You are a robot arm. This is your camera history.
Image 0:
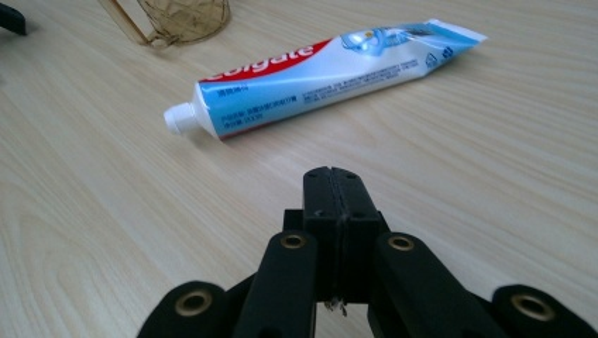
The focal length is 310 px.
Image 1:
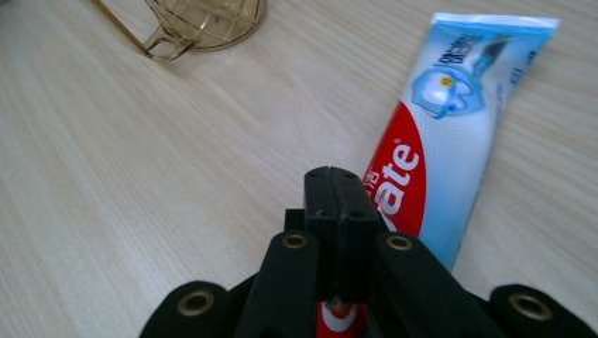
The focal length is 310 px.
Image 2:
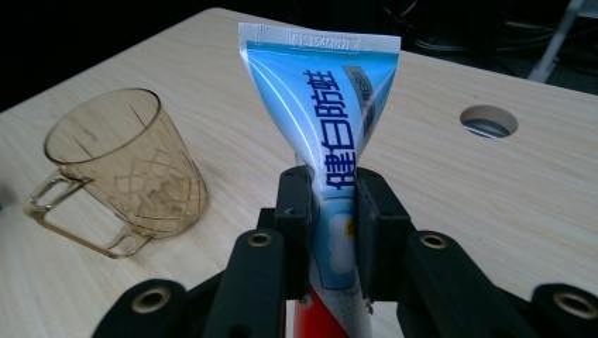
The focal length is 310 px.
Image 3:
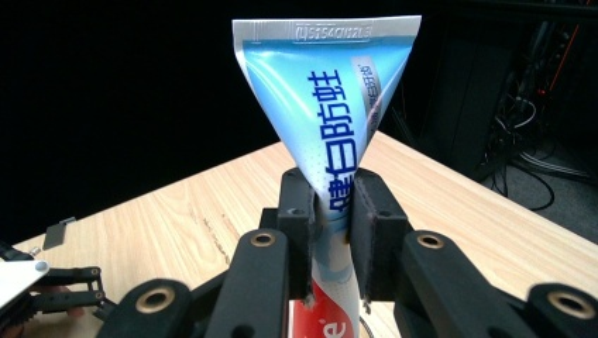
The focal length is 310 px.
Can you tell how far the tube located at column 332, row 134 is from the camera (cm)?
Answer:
I'd estimate 9.0cm.
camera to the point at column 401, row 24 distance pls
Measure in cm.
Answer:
9.3cm.
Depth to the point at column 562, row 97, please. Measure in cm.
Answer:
Close to 142.6cm.
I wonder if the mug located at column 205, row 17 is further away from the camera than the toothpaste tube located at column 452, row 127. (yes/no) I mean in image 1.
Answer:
yes
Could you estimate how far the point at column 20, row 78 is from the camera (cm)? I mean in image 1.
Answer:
It's about 20.7cm away.
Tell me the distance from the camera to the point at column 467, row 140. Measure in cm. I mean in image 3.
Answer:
Maybe 131.3cm.
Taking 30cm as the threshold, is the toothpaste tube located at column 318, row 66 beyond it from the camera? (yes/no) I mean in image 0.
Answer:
no
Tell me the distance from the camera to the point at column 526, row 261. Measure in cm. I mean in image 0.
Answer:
Close to 13.8cm.
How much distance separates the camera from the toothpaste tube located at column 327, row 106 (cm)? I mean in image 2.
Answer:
9.7cm, roughly.
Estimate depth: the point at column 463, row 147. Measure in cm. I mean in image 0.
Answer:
It's roughly 17.6cm from the lens.
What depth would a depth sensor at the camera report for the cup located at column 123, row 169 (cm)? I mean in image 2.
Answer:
Around 19.2cm.
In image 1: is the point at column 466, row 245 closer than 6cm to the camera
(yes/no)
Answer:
no
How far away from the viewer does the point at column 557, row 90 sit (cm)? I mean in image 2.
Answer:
It's roughly 30.5cm from the lens.
